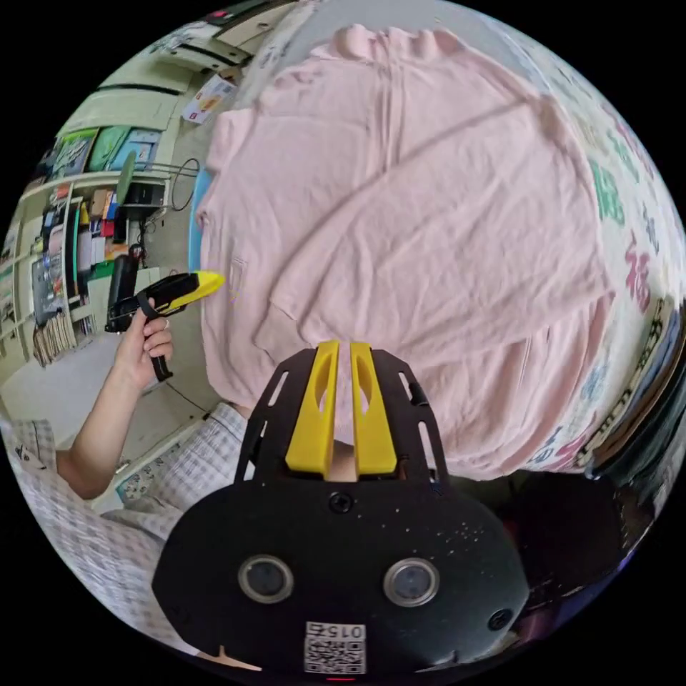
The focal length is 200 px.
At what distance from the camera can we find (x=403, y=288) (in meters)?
0.206

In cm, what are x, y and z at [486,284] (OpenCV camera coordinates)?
(14.2, -6.7, 17.1)

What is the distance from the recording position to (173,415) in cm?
143.4

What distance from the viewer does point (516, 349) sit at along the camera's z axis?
0.584ft

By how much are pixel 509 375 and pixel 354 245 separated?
9.04 inches

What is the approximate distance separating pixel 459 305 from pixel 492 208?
4.32 inches

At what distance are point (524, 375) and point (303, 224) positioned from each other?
31.8 centimetres

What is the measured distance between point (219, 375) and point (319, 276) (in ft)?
0.940

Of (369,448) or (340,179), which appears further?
(340,179)

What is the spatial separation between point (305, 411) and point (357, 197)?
0.710 ft

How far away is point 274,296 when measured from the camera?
257 mm

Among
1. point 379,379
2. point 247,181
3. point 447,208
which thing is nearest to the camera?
point 379,379

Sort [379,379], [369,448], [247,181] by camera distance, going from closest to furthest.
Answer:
[369,448] → [379,379] → [247,181]

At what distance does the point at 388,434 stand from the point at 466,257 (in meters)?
0.191

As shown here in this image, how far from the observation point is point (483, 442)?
0.715 ft

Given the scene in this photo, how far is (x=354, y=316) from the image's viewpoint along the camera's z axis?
0.769 feet

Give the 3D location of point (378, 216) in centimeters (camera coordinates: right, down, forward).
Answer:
(3.3, -13.9, 18.4)

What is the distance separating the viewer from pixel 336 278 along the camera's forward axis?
0.733 ft

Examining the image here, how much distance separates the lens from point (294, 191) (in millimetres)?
204

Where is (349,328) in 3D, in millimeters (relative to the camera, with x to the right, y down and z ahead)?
(3, -26, 241)

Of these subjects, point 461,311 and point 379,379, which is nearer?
point 379,379

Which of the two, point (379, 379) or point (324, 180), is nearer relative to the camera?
point (379, 379)

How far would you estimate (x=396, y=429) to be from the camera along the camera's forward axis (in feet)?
0.232
